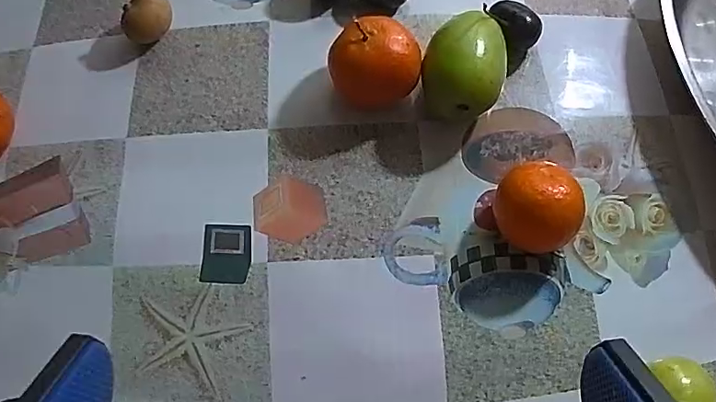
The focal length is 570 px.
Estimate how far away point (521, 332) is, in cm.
21.3
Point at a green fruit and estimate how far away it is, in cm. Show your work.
Pixel: (462, 72)
Opposite edges: (422, 64), (505, 64)
Size in pixels = 505 - 422 = 83 px
Actual size ≈ 3.6 cm
Depth = focal length × actual size / size in pixels = 570 × 3.6 / 83 = 24.7 cm
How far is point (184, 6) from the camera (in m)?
0.28
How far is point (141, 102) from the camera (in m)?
0.26
